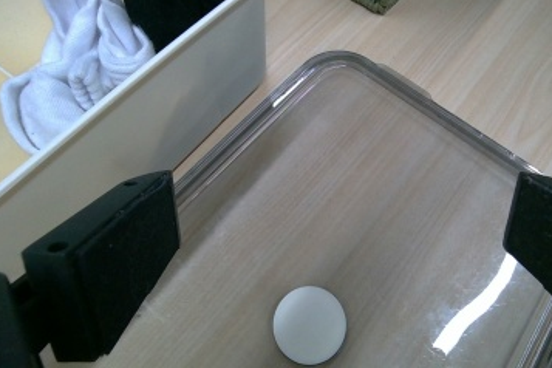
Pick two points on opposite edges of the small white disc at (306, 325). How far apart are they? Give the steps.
Physical size ≈ 3.4 cm
Opposite edges: (274, 325), (345, 325)
Size in pixels = 345 − 274 = 71 px
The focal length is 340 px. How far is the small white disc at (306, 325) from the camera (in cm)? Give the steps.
Distance = focal length × physical size ÷ size in pixels = 340 × 3.4 ÷ 71 = 16.3 cm
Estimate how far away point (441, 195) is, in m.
0.195
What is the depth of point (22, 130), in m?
0.132
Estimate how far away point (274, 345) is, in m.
0.162
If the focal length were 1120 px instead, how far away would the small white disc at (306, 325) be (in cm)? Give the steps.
Distance = focal length × physical size ÷ size in pixels = 1120 × 3.4 ÷ 71 = 53.6 cm
